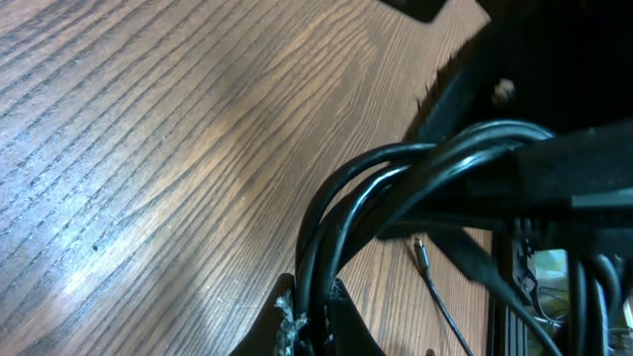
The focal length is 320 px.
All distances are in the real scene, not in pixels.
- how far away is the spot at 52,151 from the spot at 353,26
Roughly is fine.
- 295 mm
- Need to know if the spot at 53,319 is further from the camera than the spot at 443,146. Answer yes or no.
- Yes
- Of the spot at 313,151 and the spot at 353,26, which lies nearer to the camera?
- The spot at 313,151
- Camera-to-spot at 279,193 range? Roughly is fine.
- 216 mm
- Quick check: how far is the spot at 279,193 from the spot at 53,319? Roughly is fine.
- 129 mm
